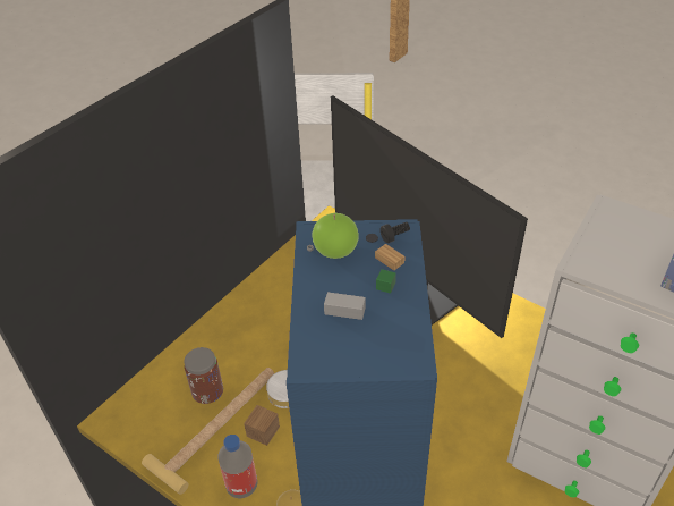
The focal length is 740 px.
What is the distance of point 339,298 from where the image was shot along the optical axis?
43.05 inches

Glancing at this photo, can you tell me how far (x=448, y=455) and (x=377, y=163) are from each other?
2.197ft

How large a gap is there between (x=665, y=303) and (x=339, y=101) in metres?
0.909

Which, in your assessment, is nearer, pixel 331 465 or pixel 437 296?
pixel 331 465

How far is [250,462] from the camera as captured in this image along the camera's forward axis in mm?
1449

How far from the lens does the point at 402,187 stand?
5.516 feet

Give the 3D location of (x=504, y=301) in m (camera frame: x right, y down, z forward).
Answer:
(0.363, 0.104, 1.584)

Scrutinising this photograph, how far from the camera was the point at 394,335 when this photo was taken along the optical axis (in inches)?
42.21

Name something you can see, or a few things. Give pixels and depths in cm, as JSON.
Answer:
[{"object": "hammer", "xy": [202, 437], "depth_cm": 158.1}, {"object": "block", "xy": [344, 305], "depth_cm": 108.4}, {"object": "bottle", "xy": [237, 467], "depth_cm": 142.5}, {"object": "monitor", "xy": [444, 209], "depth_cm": 159.6}]

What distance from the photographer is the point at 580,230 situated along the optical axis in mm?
1196

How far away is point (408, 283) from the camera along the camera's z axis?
3.759 ft

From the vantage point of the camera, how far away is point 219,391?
1.661 m

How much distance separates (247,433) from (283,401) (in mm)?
104

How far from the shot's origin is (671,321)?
42.07 inches

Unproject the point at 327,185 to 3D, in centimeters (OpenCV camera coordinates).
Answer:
(-3.4, -25.8, 283.5)

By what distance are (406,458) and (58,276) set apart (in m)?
0.839

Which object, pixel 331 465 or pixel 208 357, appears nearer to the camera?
pixel 331 465

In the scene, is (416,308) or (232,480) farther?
(232,480)
